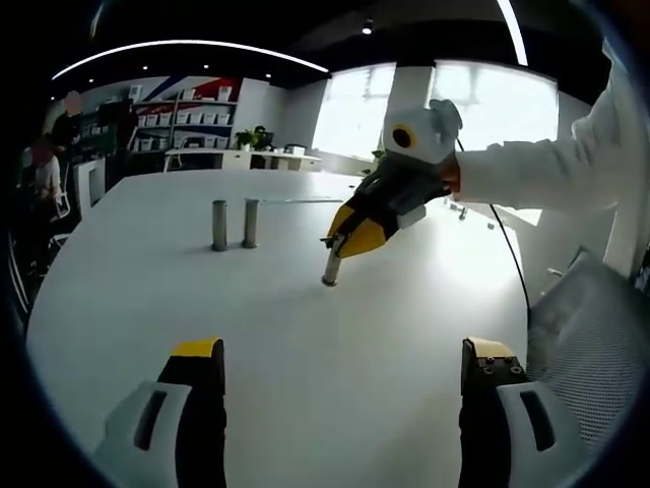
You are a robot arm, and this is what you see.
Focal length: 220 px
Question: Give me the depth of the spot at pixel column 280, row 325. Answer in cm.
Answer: 17.5

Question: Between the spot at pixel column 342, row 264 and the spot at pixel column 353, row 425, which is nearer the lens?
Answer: spot at pixel column 353, row 425

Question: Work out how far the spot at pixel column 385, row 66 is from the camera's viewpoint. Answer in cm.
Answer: 260.1

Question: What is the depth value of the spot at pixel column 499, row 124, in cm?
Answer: 165.9

